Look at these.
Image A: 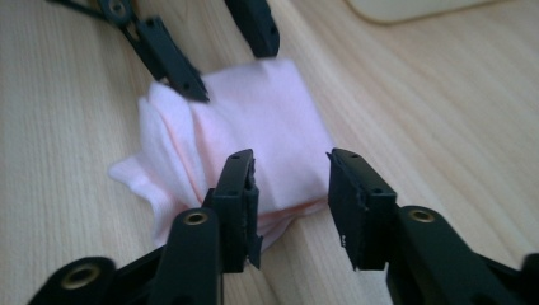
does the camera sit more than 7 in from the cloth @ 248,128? no
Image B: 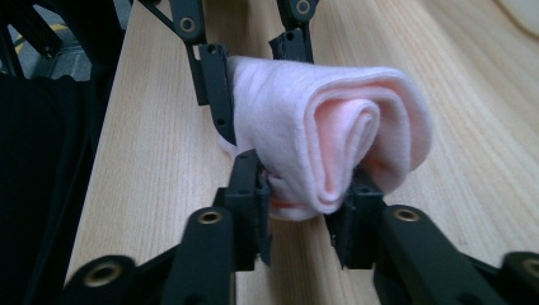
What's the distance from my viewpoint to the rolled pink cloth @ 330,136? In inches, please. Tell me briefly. Close to 2.6 in.
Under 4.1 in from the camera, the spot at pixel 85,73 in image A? no
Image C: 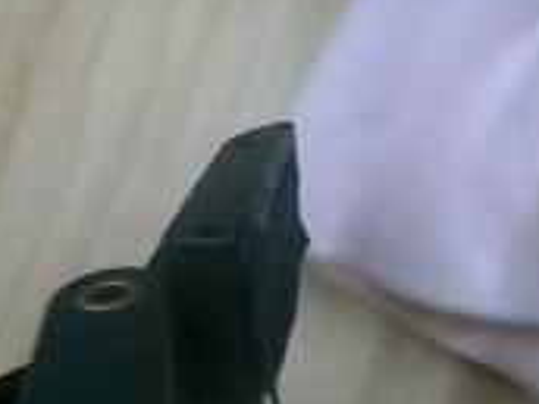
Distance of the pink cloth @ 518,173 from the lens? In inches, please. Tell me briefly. Approximately 4.4 in.
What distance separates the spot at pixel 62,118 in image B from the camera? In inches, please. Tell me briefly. Maybe 8.1 in.
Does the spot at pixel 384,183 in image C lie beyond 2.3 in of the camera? yes
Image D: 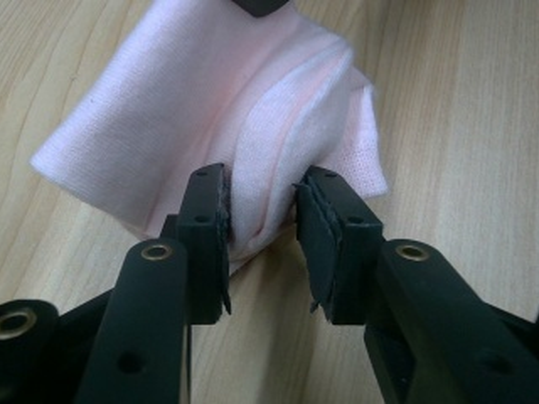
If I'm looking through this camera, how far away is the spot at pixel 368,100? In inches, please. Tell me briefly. Estimated at 3.9 in.
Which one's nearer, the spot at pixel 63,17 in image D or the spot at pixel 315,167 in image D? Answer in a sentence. The spot at pixel 315,167 in image D is nearer the lens.
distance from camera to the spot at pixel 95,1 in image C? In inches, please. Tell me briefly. 7.2 in.
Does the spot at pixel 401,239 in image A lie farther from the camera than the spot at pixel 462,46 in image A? no
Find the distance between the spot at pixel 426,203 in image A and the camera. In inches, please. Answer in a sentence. The depth is 5.5 in.
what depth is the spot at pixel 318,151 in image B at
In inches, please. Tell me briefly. Roughly 2.6 in.
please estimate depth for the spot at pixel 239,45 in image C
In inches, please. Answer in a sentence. It's roughly 6.5 in from the lens.
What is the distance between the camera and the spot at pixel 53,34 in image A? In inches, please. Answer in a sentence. The depth is 6.5 in.
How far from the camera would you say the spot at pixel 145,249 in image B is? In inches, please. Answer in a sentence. That's 4.6 in.
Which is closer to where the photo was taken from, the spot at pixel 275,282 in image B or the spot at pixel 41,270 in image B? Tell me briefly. the spot at pixel 275,282 in image B
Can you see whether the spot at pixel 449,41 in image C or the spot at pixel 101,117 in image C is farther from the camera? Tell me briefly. The spot at pixel 101,117 in image C, by depth.
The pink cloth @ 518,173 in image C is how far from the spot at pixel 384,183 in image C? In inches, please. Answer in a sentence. I get 0.9 in.
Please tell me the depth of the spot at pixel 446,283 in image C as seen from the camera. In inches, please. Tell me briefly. Looks like 4.7 in.
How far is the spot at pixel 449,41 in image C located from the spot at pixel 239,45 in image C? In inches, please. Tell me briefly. approx 2.2 in
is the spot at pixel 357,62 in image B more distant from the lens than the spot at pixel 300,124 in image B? yes
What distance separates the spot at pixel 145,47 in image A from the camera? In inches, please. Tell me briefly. Approximately 4.6 in.
